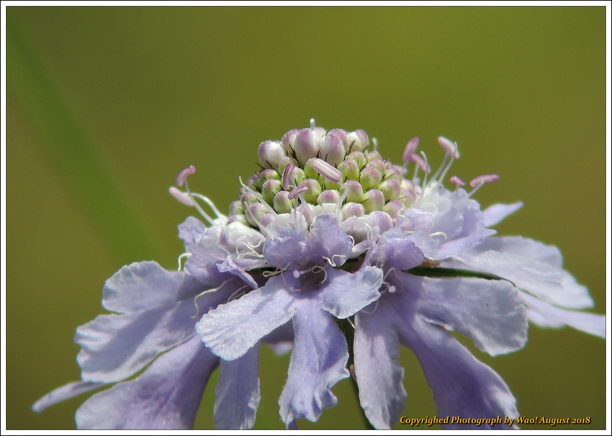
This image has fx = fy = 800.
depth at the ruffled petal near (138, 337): 4.6 cm
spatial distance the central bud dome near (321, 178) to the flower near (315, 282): 0.7 cm
